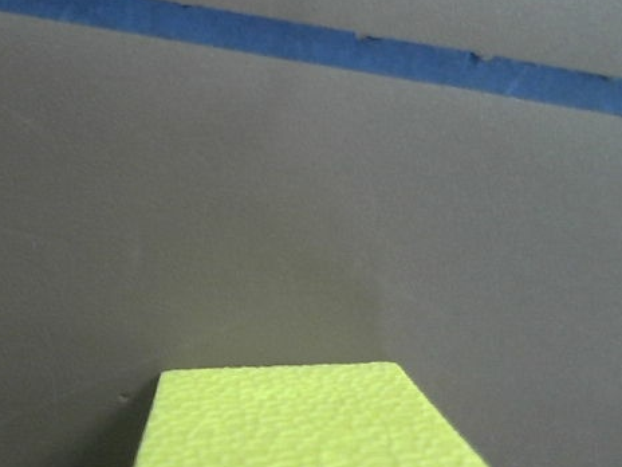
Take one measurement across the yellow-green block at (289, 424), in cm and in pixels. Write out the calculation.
Actual size: about 6.0 cm
Opposite edges: (148, 424), (449, 424)
Apparent size = 449 - 148 = 301 px
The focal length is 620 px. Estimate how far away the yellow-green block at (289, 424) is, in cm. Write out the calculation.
Depth = focal length * actual size / apparent size = 620 * 6.0 / 301 = 12.4 cm
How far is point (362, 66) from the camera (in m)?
0.163
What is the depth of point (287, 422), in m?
0.125
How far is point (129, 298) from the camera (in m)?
0.159
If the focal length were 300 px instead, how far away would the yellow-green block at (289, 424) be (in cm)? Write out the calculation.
Depth = focal length * actual size / apparent size = 300 * 6.0 / 301 = 6.0 cm
